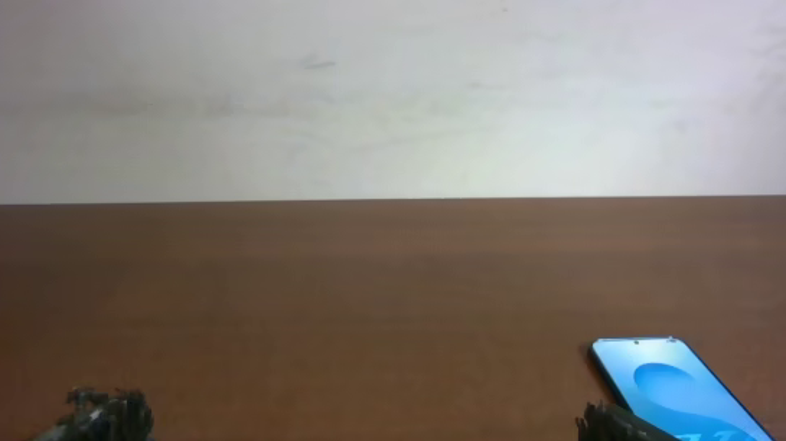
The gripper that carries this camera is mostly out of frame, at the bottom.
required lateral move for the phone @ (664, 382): right
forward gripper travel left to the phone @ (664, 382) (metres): 0.18
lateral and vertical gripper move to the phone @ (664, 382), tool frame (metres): 0.20 right / 0.15 down
